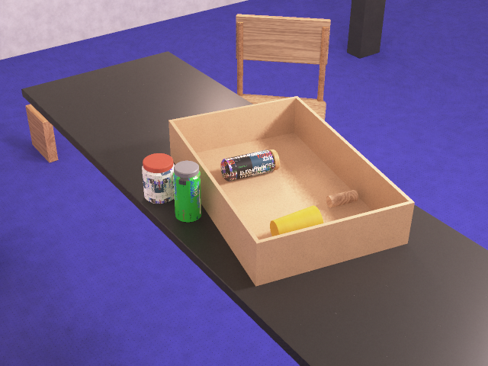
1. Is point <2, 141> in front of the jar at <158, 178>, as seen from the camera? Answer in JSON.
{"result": false}
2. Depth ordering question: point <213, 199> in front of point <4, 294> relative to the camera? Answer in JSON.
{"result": true}
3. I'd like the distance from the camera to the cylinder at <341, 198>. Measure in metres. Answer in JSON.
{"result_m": 1.80}
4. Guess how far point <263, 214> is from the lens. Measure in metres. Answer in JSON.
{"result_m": 1.78}
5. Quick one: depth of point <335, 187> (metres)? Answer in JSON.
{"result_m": 1.89}
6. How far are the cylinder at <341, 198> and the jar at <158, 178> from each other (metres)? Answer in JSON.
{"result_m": 0.47}
